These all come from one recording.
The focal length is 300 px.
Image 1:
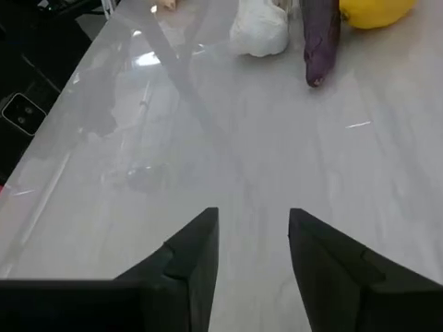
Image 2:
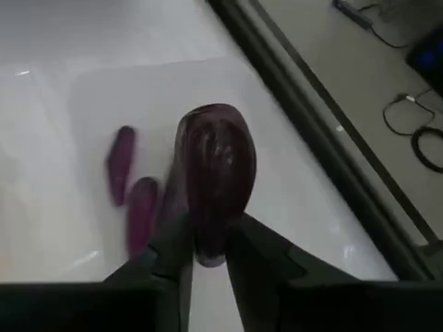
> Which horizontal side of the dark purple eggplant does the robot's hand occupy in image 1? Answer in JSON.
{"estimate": "left"}
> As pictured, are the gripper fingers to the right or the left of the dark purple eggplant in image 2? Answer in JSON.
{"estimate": "right"}
